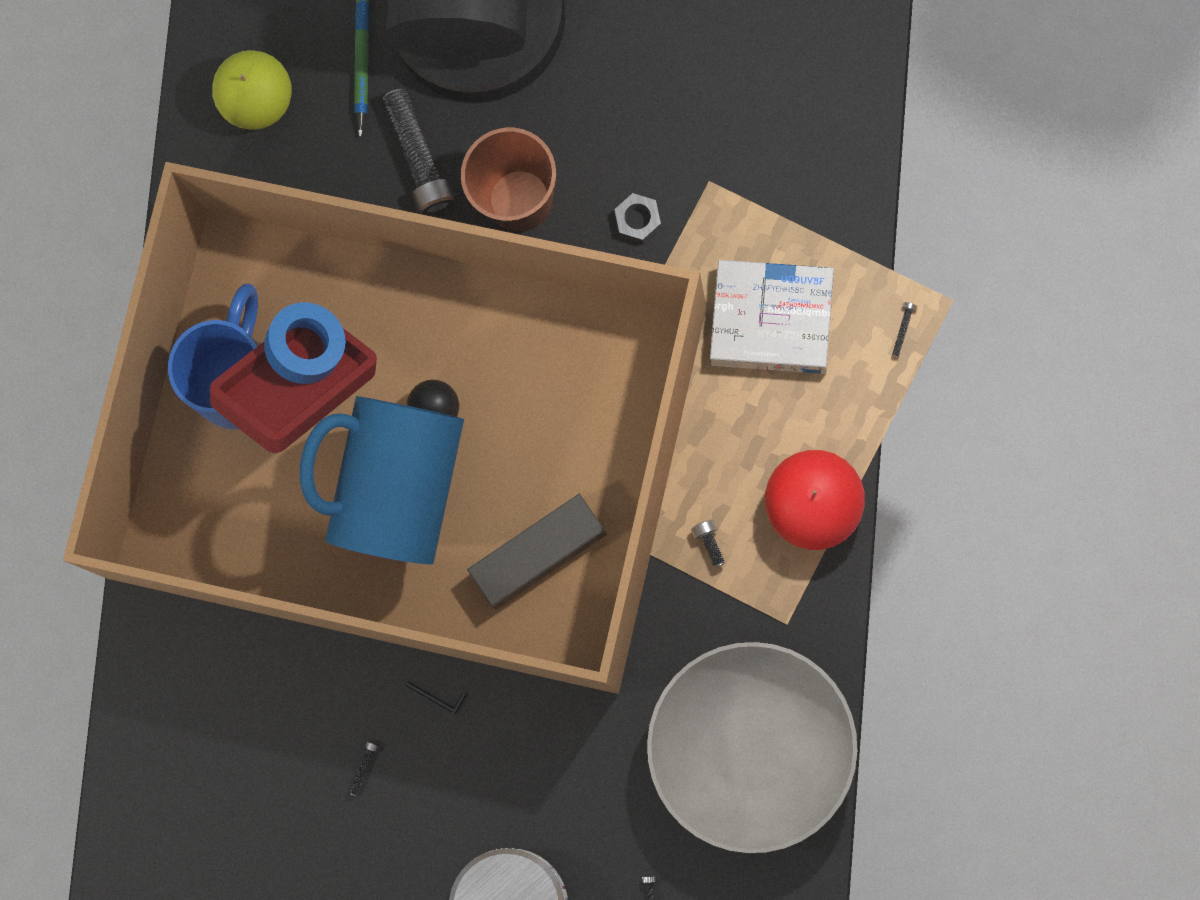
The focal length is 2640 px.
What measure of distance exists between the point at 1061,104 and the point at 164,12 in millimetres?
921

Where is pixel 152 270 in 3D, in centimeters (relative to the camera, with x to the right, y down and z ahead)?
(-32.7, -13.1, 192.9)

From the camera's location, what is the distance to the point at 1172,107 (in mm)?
2623

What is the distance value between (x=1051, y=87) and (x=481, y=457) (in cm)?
91.8

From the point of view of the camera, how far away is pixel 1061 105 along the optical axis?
8.636 feet

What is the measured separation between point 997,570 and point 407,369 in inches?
31.21

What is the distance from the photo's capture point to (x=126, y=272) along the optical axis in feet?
8.800

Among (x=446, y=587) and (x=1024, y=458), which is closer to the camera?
(x=446, y=587)

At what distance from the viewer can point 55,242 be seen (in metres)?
2.693

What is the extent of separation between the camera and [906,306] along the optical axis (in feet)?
6.482

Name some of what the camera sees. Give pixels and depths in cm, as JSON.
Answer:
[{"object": "cup", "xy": [510, 178], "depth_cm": 202.4}]

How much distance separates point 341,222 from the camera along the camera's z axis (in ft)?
6.447

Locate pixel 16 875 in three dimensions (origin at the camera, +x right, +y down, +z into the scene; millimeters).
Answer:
(-575, 419, 2595)

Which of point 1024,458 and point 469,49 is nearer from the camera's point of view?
point 469,49

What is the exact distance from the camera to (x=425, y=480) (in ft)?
6.203

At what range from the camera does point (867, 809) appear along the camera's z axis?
8.332 feet

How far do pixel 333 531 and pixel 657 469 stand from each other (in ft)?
0.783
